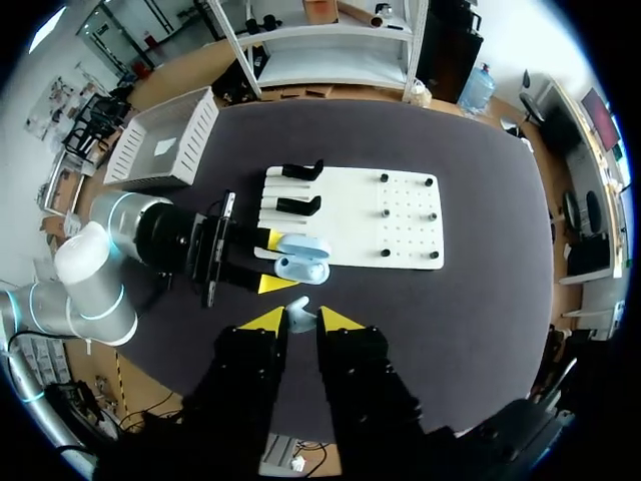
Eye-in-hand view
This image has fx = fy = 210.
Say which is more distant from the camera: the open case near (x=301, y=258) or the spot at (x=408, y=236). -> the spot at (x=408, y=236)
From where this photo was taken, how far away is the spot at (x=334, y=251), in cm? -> 31.0 centimetres
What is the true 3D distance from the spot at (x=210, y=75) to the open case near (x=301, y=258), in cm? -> 258.2 centimetres
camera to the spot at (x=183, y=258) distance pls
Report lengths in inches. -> 7.2 inches
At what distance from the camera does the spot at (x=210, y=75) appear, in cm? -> 169.6 centimetres
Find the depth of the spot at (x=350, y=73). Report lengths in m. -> 1.162 metres
